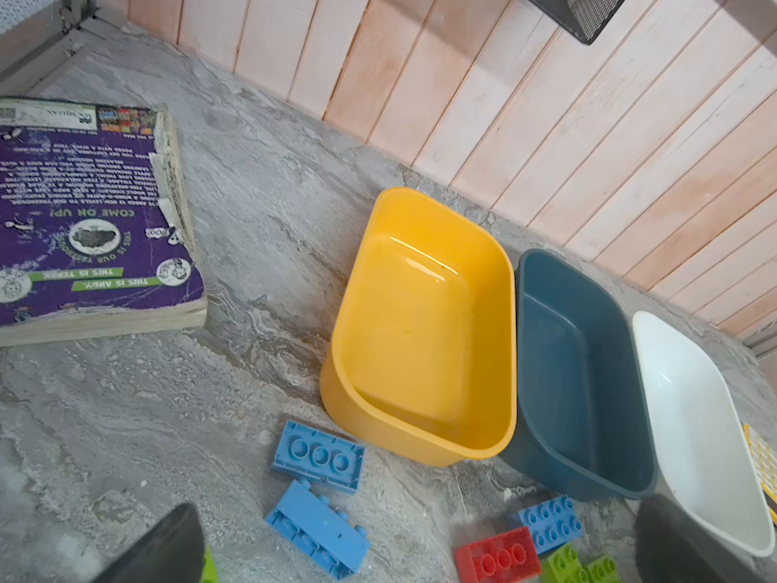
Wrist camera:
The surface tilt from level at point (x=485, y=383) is 82°.
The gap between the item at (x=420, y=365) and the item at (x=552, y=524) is 58 millimeters.
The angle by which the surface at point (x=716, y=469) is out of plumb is 3°.
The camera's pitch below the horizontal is 46°.
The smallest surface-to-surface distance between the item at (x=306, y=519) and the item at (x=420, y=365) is 46 millimeters.
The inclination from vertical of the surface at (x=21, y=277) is 85°.
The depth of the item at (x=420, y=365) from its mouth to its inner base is 62 millimeters.
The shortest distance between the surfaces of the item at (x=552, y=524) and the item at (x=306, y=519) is 147 millimeters.
